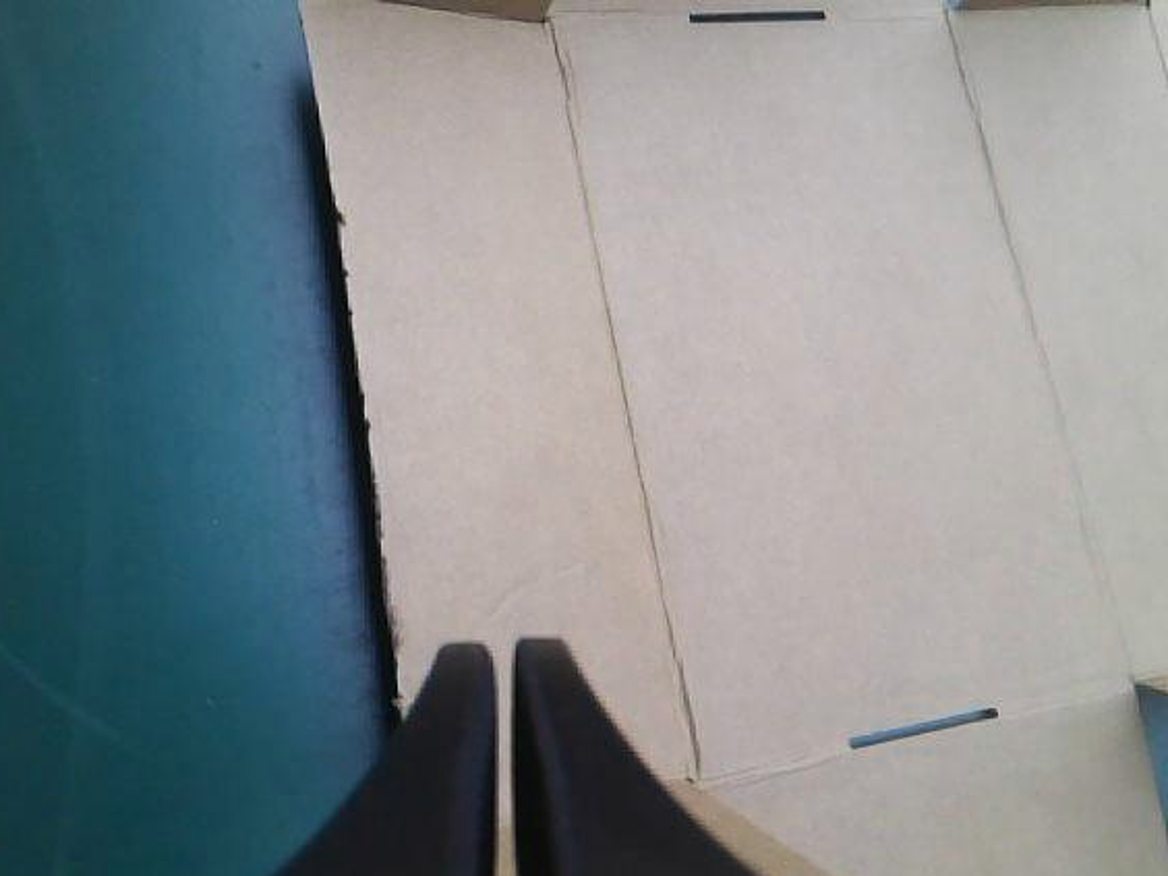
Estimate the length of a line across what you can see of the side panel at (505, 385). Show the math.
Real size ≈ 9.0 cm
Endpoints: (367, 413), (615, 364)
Size in the image = √((615 − 367)² + (413 − 364)²) = 253 px
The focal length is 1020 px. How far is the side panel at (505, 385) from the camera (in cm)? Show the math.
Depth = focal length × real size / size in the image = 1020 × 9.0 / 253 = 36.3 cm
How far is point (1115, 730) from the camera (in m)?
0.380
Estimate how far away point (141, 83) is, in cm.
34.7
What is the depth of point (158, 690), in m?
0.302
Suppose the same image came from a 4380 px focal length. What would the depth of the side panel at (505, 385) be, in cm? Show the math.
Depth = focal length × real size / size in the image = 4380 × 9.0 / 253 = 155.8 cm
